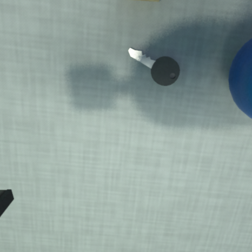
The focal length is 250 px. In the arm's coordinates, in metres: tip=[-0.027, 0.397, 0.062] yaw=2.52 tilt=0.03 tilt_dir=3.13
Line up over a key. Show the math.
Key: at (159, 67)
Where the gripper would land: (149, 112)
Gap right in the picture ≈ 0.007 m
Gap up in the picture ≈ 0.033 m
Picture right, in the arm's axes = (cos(yaw), sin(yaw)) = (cos(2.52), sin(2.52)) = (-0.813, 0.582)
Picture up, in the arm's axes = (-sin(yaw), cos(yaw)) = (-0.582, -0.813)
Move = gap right × picture right + gap up × picture up = 0.007 × (-0.813, 0.582) + 0.033 × (-0.582, -0.813) = (-0.025, -0.023) m
New position = tip + move = (-0.027, 0.397) + (-0.025, -0.023) = (-0.052, 0.374) m
Length of the move = √((-0.025)² + (-0.023)²) = 0.034 m
Lined up already (within 0.02 m)? 0.034 ≥ 0.02, so no
